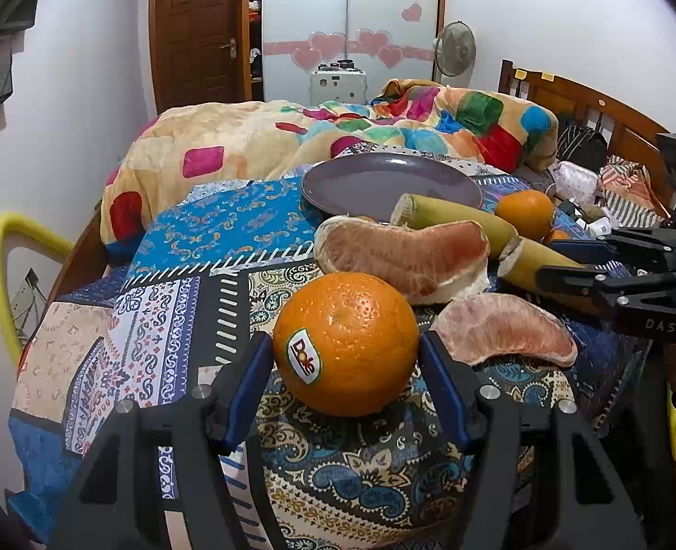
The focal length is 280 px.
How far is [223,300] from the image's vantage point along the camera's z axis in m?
0.187

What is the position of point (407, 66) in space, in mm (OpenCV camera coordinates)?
(529, -1618, 1719)

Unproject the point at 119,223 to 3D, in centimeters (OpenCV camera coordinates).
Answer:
(-47.9, -10.5, 47.4)

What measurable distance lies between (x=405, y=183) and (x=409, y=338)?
25.0 centimetres

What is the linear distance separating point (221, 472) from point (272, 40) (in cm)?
219.5

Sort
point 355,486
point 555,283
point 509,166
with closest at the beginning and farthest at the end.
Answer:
point 355,486 → point 555,283 → point 509,166

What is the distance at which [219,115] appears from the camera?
0.644m

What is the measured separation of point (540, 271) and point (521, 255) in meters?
0.017

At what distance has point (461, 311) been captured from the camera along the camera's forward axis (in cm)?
15.0

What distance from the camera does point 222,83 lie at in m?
1.921

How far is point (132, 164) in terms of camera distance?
0.489 meters

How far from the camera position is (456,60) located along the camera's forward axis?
4.357 ft

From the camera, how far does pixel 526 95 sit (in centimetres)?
110.4

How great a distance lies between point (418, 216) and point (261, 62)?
207.9 cm

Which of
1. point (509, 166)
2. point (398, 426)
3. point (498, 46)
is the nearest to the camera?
point (398, 426)

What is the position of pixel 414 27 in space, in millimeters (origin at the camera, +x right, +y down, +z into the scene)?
(571, -1901, 1489)

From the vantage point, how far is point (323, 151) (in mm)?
487

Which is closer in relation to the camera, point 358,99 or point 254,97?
point 358,99

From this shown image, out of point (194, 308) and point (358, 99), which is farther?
point (358, 99)

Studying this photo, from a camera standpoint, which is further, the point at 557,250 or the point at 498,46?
the point at 498,46

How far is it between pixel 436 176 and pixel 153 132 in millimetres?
681

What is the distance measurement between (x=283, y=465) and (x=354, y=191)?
10.48 inches

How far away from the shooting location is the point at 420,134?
629 millimetres
